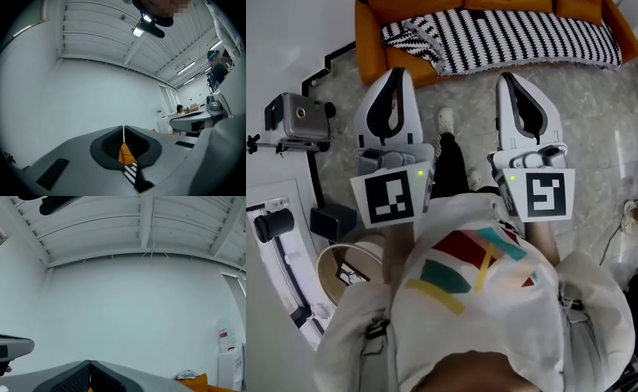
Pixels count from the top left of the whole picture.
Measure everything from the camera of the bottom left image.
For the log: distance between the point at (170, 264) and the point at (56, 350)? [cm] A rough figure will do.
Roughly 231 cm
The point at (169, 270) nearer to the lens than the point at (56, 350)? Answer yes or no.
No
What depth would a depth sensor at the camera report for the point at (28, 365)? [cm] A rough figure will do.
Roughly 60 cm
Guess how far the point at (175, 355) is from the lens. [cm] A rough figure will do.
Roughly 96 cm
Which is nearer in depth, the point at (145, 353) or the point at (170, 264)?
The point at (145, 353)
